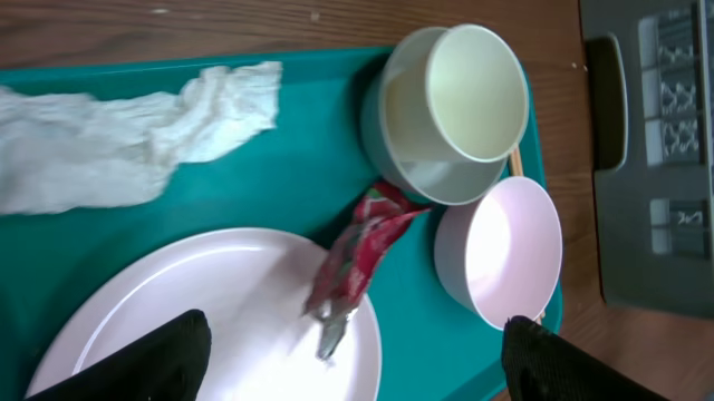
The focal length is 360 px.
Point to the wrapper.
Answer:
[363, 251]

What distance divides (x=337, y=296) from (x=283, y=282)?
56 millimetres

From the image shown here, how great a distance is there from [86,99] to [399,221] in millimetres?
182

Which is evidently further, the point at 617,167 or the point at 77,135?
the point at 617,167

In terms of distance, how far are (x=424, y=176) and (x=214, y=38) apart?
16.4 centimetres

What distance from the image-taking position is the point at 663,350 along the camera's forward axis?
0.537 m

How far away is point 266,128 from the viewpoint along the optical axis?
0.717 feet

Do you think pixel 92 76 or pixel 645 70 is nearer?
pixel 92 76

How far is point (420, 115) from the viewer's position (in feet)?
0.629

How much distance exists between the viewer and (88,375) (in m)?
0.059

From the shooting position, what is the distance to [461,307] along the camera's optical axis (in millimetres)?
314

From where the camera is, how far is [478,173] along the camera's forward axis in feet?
0.893

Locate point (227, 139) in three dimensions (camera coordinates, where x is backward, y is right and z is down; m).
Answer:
(-0.206, -0.075, -0.035)

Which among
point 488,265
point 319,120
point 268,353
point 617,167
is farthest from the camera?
point 617,167

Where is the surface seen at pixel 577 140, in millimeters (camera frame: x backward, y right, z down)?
(-417, 254, -71)

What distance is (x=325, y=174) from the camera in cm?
24.8

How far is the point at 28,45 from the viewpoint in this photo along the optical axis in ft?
0.565

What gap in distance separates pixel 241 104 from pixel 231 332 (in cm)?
13.3
